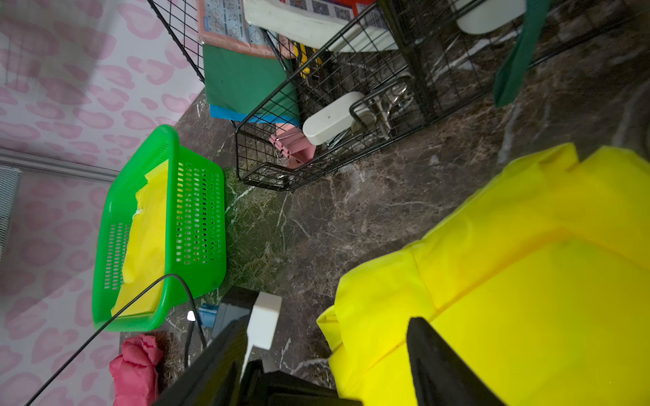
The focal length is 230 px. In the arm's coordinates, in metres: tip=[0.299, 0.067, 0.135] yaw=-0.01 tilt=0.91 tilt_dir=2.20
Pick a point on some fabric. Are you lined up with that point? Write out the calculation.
Fabric: at (524, 278)
Spot straight below the gripper: (407, 299)
Offset right in the image ≈ 0.072 m
Offset up in the image ≈ 0.019 m
Image right, in the arm's axes = (cos(yaw), sin(yaw)) = (cos(-0.01), sin(-0.01)) = (1.000, -0.010)
Image up, in the arm's axes = (-sin(yaw), cos(yaw)) = (0.010, 1.000)
Move = offset right * image right + offset up * image up = 0.072 * (1.000, -0.010) + 0.019 * (0.010, 1.000) = (0.072, 0.018) m
New position = tip + move = (0.299, 0.067) + (0.072, 0.018) = (0.371, 0.085) m
Length of the move = sqrt(0.072^2 + 0.018^2) = 0.074 m
Lined up (within 0.02 m)? 0.074 >= 0.02, so no
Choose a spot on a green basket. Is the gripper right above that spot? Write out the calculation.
Green basket: at (195, 230)
Spot straight below the gripper: (407, 299)
Offset right in the image ≈ -0.270 m
Offset up in the image ≈ 0.063 m
Image right, in the arm's axes = (cos(yaw), sin(yaw)) = (cos(-0.01), sin(-0.01)) = (1.000, -0.010)
Image up, in the arm's axes = (-sin(yaw), cos(yaw)) = (0.010, 1.000)
Move = offset right * image right + offset up * image up = -0.270 * (1.000, -0.010) + 0.063 * (0.010, 1.000) = (-0.269, 0.066) m
New position = tip + move = (0.299, 0.067) + (-0.269, 0.066) = (0.030, 0.133) m
Length of the move = sqrt((-0.269)^2 + 0.066^2) = 0.277 m
Lined up (within 0.02 m)? 0.277 >= 0.02, so no
